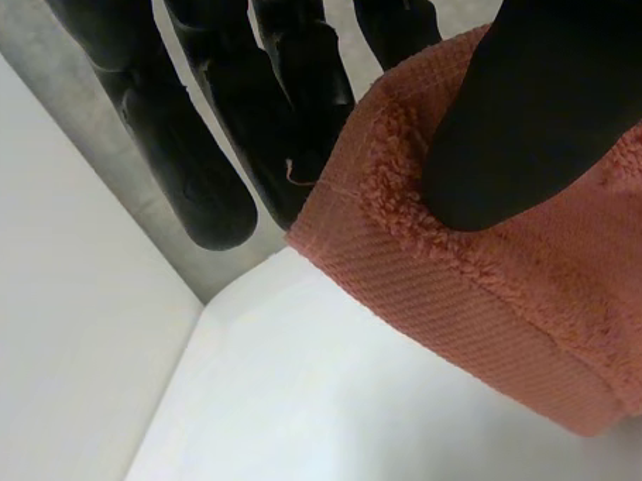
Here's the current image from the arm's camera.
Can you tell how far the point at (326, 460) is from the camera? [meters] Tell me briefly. The z-distance from the camera to the point at (326, 460) is 0.283 meters.
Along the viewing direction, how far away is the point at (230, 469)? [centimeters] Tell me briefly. Looking through the camera, the point at (230, 469) is about 33.5 centimeters away.
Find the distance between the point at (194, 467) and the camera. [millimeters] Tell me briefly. The distance from the camera to the point at (194, 467) is 367 millimeters.
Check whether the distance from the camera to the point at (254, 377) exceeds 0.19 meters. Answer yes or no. Yes.
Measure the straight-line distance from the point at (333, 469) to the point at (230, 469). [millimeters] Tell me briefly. Straight-line distance, the point at (333, 469) to the point at (230, 469): 89 millimeters.
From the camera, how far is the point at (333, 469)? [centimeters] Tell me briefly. Along the camera's viewing axis, the point at (333, 469) is 27.4 centimeters out.
